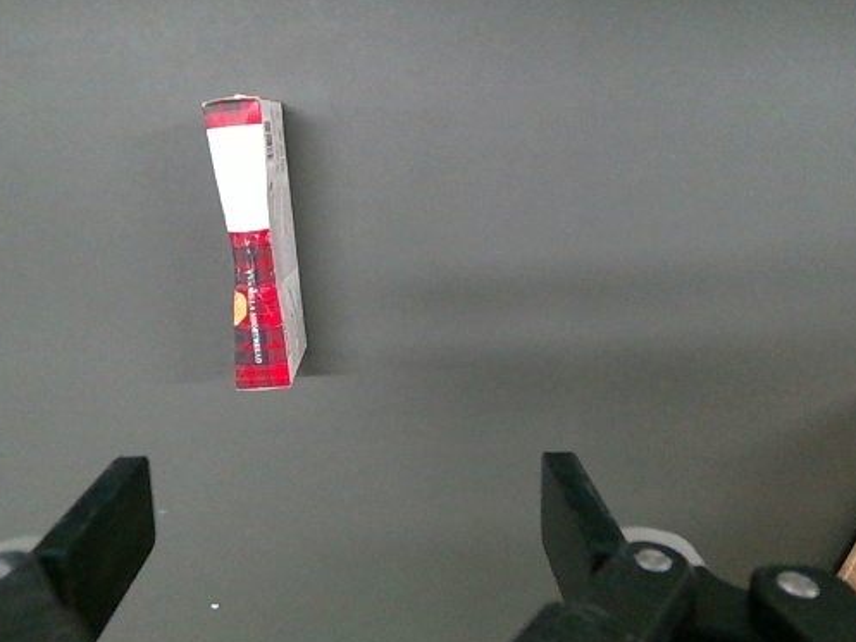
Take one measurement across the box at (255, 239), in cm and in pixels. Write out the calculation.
Real size ≈ 22.0 cm
Edge pixels: (241, 95), (271, 387)
Apparent size = sqrt((271 - 241)^2 + (387 - 95)^2) = 294 px
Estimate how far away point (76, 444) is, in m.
0.569
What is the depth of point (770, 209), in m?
0.530
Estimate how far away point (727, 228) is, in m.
0.532
